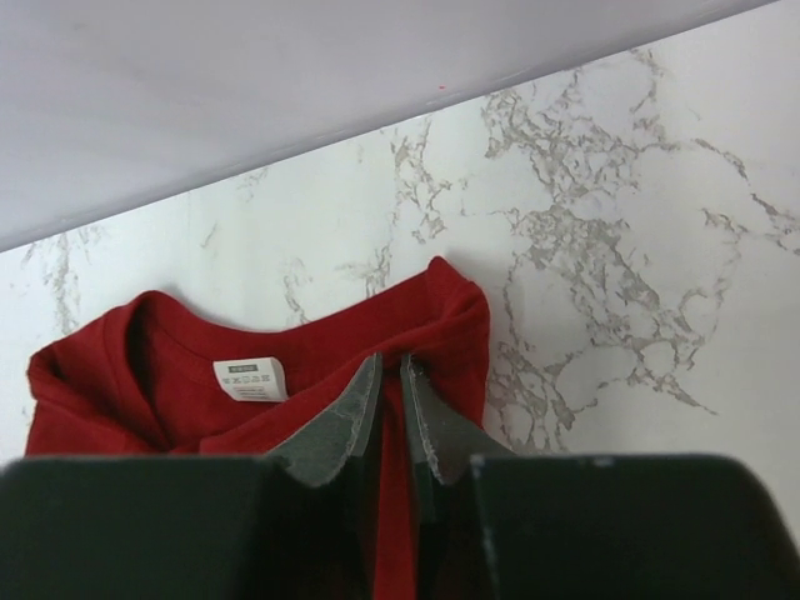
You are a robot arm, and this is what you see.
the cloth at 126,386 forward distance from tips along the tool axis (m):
0.03
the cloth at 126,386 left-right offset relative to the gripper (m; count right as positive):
-0.12
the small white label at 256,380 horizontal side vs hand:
left
